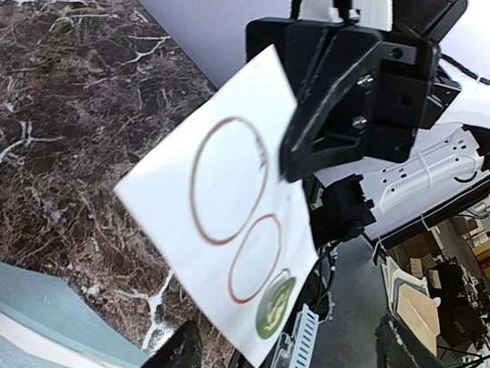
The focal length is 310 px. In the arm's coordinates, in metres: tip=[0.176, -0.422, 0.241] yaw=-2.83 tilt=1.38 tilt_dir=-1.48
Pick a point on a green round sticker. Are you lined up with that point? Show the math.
Green round sticker: at (275, 307)
Spot straight below the gripper: (247, 346)
Gap right in the image ~ 0.010 m
Gap up in the image ~ 0.019 m
Image right, in the arm's axes = (cos(yaw), sin(yaw)) = (cos(-2.83), sin(-2.83)) = (-0.952, -0.307)
Image up, in the arm's axes = (-sin(yaw), cos(yaw)) = (0.307, -0.952)
Move = gap right * image right + gap up * image up = 0.010 * (-0.952, -0.307) + 0.019 * (0.307, -0.952) = (-0.004, -0.021) m
Goal = tip + move = (0.176, -0.422) + (-0.004, -0.021) = (0.172, -0.443) m
Length of the move = sqrt((-0.004)**2 + (-0.021)**2) = 0.021 m
Lined up (within 0.02 m)? 0.021 >= 0.02, so no
